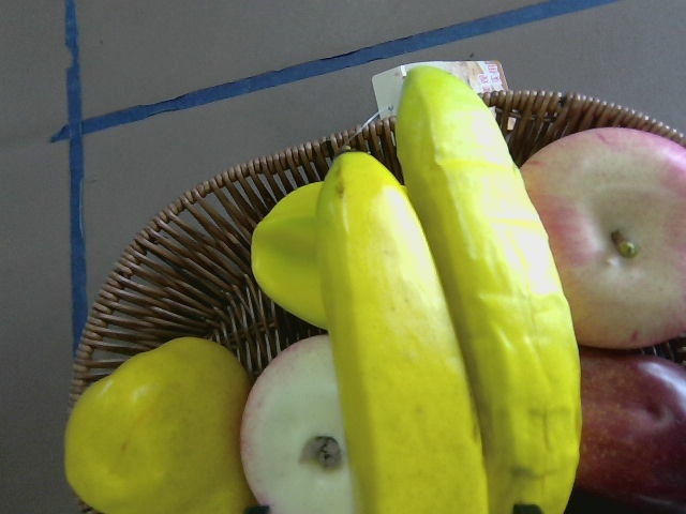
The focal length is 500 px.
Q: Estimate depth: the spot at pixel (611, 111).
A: 21.3 centimetres
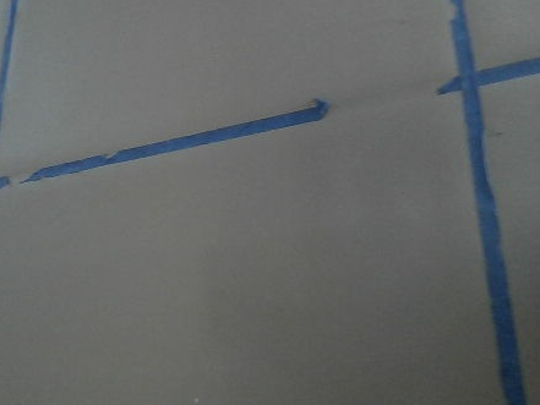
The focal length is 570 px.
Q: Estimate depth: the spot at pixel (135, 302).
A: 38.5 centimetres
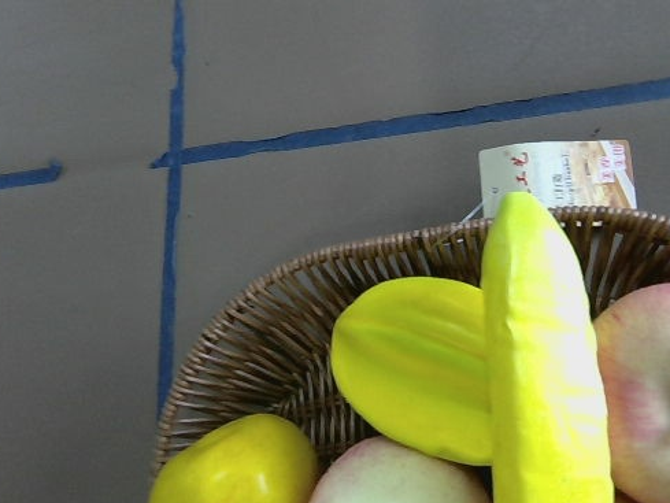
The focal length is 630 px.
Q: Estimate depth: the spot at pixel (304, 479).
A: 27.7 centimetres
